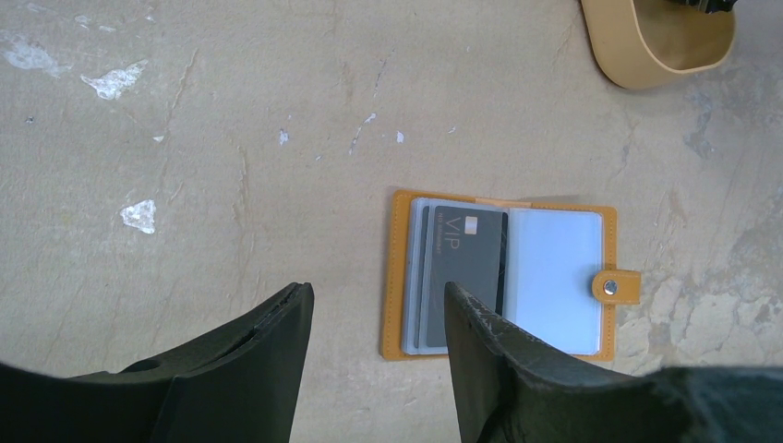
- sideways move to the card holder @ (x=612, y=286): 14.5cm right
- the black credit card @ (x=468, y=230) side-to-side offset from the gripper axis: 5.2cm right
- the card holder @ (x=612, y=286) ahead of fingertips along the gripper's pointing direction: 5.9cm
